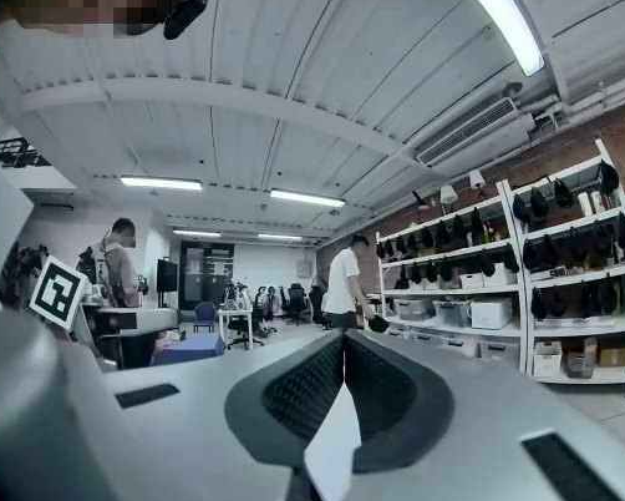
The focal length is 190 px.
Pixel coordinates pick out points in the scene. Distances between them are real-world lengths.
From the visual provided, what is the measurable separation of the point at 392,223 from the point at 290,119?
2996 millimetres

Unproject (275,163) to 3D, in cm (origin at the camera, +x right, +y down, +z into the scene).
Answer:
(-60.9, -135.6, 283.2)

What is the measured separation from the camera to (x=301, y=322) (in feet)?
19.833

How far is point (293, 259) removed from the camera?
22.319 ft

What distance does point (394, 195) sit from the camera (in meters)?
3.728

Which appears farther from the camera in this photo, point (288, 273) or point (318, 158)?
point (288, 273)

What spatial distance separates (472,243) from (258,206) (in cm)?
425.1

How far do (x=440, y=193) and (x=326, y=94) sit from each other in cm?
237.5

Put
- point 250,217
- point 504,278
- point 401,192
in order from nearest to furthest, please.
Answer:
1. point 504,278
2. point 401,192
3. point 250,217

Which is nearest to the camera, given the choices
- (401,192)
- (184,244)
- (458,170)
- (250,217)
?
(458,170)

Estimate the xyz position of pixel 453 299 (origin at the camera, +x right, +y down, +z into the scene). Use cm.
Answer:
(161.5, 60.0, 178.1)

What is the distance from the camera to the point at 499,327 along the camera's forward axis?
126.2 centimetres

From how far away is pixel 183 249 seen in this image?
245.87 inches

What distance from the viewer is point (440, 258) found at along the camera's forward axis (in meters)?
1.994

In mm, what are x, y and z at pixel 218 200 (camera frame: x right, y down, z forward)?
(-2069, -1069, 3922)

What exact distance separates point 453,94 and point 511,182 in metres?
1.352

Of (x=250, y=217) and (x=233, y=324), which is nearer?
(x=233, y=324)

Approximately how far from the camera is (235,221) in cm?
541.4

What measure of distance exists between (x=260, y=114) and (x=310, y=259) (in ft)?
18.487

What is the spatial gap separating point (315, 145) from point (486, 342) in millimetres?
3207

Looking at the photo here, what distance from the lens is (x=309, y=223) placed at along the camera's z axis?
224.28 inches

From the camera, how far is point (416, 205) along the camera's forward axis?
3147 millimetres

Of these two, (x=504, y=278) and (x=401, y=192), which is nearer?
(x=504, y=278)
